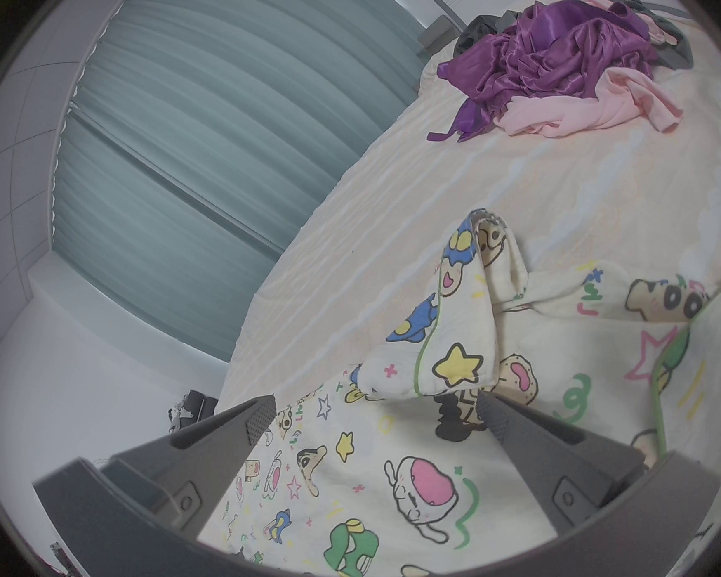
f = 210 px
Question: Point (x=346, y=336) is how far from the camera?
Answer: 22.5 cm

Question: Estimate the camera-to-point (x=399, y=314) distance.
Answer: 17.9 cm

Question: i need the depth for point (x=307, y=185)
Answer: 123.0 cm

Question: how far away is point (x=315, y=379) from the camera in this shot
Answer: 23.1 cm

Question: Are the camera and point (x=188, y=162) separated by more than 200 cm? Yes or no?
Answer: no

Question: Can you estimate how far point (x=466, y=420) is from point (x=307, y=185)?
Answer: 139.0 cm

